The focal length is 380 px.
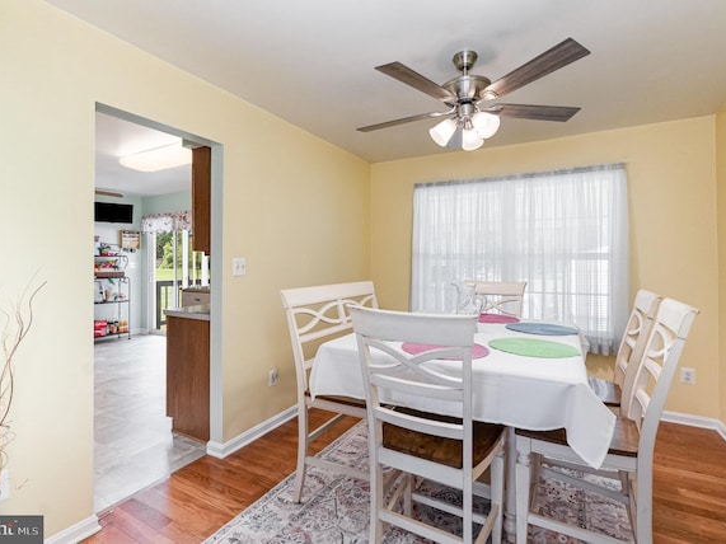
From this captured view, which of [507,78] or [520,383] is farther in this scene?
[507,78]

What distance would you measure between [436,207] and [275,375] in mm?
2135

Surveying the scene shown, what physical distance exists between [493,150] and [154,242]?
18.8 ft

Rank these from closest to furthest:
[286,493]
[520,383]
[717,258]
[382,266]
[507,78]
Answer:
[520,383], [507,78], [286,493], [717,258], [382,266]

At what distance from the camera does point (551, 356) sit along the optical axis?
1.50 metres

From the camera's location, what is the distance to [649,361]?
4.92 ft

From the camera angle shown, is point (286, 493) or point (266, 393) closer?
point (286, 493)

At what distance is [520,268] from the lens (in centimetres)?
327

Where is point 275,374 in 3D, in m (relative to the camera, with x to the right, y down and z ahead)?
(-0.65, 0.76, 2.77)

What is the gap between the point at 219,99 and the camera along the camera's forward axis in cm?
230

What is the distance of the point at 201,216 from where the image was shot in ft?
8.51

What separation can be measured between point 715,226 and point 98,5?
387cm

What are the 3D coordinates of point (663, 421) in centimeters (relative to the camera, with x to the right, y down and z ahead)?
(227, 113, 284)

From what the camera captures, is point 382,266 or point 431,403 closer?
point 431,403

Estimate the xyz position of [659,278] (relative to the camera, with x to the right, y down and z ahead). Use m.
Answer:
(2.26, 0.05, 2.86)

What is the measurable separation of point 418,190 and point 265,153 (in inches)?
65.0

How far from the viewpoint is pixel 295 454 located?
7.72ft

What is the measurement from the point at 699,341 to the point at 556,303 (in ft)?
3.16

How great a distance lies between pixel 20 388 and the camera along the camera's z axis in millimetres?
1474

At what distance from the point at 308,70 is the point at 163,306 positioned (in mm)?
5720

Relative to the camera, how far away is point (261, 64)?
6.64ft

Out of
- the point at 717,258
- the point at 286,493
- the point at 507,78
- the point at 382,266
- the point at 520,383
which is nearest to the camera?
the point at 520,383

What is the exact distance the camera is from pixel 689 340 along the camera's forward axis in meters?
2.78
